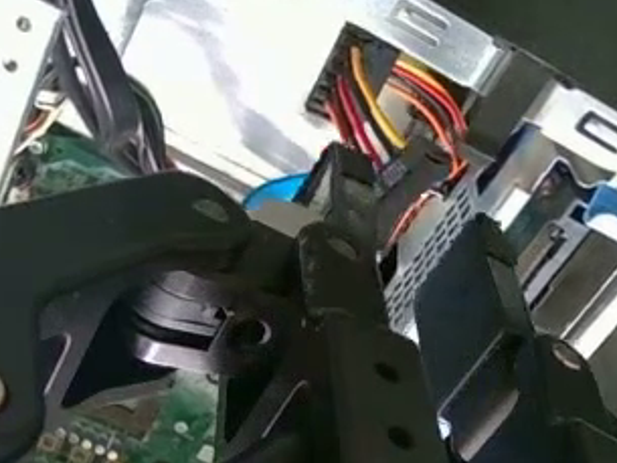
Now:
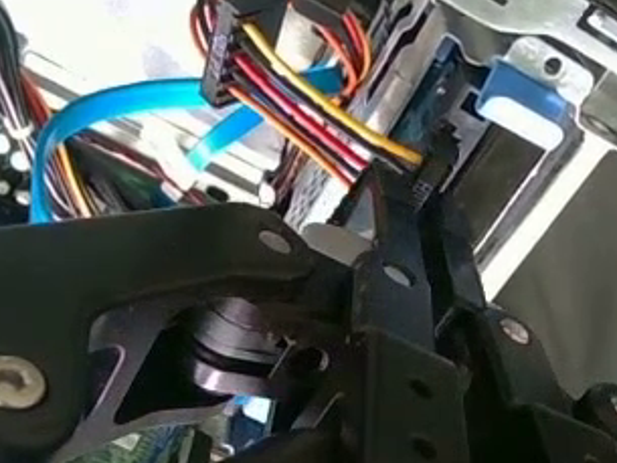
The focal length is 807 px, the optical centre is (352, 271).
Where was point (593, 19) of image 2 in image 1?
out of view
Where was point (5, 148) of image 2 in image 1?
hidden
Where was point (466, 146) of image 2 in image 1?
[570, 244]
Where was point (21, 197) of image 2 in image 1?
hidden
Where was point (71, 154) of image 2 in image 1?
hidden
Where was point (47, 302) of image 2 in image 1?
on the gripper
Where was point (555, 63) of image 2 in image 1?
out of view
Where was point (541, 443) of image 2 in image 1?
on the gripper
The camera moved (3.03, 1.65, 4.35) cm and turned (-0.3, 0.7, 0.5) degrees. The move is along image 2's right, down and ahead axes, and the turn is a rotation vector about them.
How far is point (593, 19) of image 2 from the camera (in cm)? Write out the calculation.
In image 1: out of view, so can't triangulate
Depth by eye ≈ 13.2 cm
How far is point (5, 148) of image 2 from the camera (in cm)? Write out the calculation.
In image 1: hidden, so can't triangulate
Depth by eye ≈ 30.4 cm
